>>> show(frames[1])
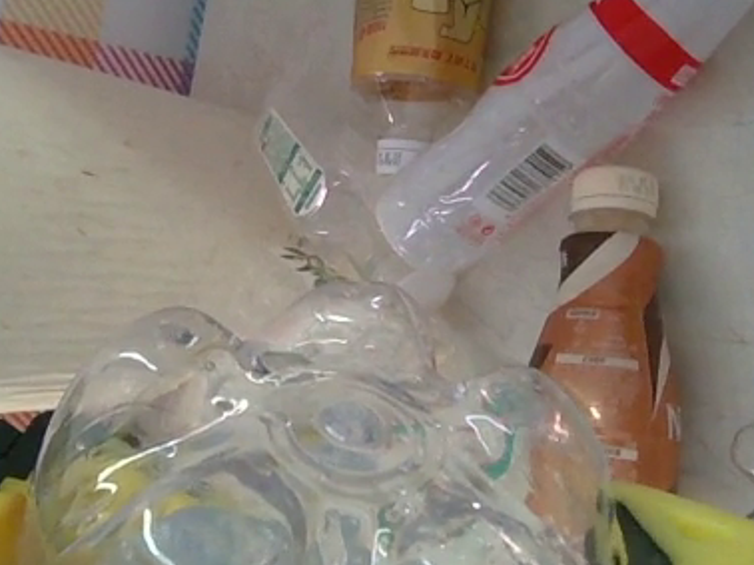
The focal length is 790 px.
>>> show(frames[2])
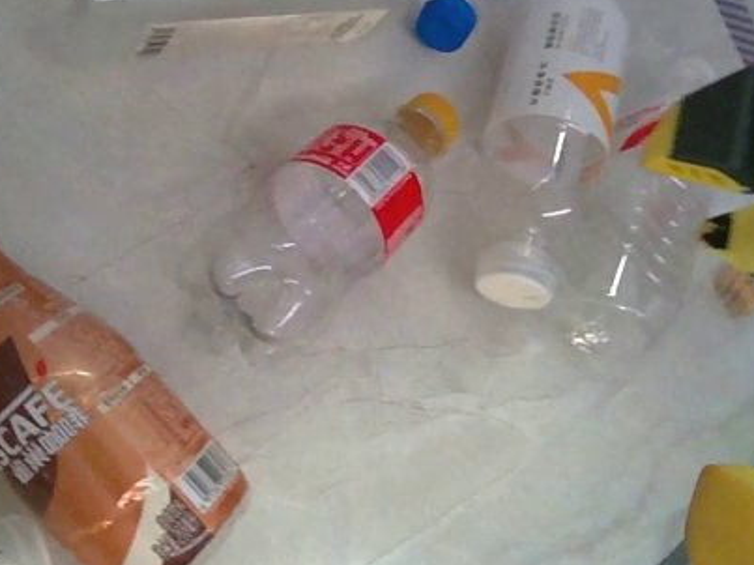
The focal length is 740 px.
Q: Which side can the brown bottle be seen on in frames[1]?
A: right
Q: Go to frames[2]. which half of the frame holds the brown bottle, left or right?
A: left
